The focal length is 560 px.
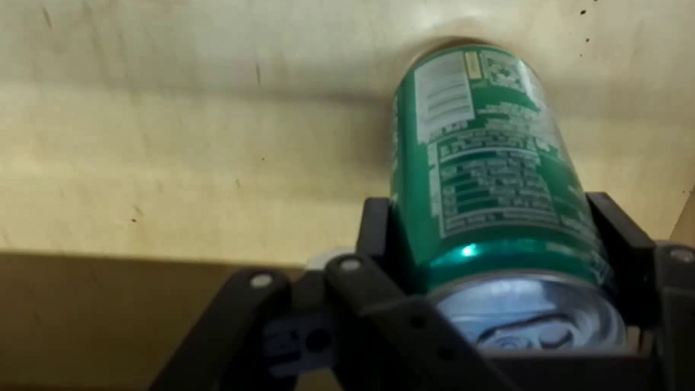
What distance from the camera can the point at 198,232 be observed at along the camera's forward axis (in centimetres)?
25.1

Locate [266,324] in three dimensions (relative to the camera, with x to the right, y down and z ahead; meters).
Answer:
(-0.016, 0.025, 0.111)

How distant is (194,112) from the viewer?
21.5 centimetres

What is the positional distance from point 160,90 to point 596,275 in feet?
0.534

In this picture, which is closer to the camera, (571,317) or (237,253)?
(571,317)

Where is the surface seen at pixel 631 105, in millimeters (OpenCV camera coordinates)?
(104, -33, 198)

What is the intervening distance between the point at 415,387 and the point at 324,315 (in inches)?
1.47

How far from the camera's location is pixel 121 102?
8.44 inches

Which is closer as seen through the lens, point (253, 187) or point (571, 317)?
point (571, 317)

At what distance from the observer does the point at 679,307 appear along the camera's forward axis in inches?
3.85

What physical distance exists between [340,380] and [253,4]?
0.125 metres

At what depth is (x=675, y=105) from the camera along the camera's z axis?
196mm

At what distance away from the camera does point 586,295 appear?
117 mm

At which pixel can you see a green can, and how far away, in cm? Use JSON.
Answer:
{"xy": [489, 142], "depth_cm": 14.2}

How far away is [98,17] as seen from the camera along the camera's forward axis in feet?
0.640

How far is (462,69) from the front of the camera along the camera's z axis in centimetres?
17.0

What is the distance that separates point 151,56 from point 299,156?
0.211ft

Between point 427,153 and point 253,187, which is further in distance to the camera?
point 253,187
